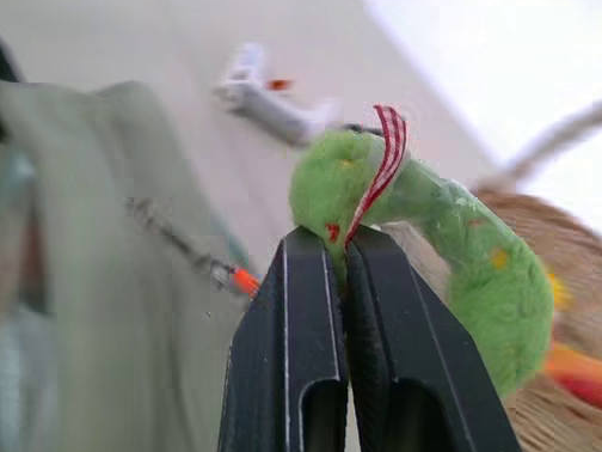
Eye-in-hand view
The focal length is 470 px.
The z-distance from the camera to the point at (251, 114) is 45.2 cm.
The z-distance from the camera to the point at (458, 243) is 10.9 cm.
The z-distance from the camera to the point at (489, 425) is 5.9 cm.
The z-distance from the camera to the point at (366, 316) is 7.0 cm.
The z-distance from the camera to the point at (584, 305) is 41.0 cm.
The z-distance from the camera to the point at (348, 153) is 9.7 cm.
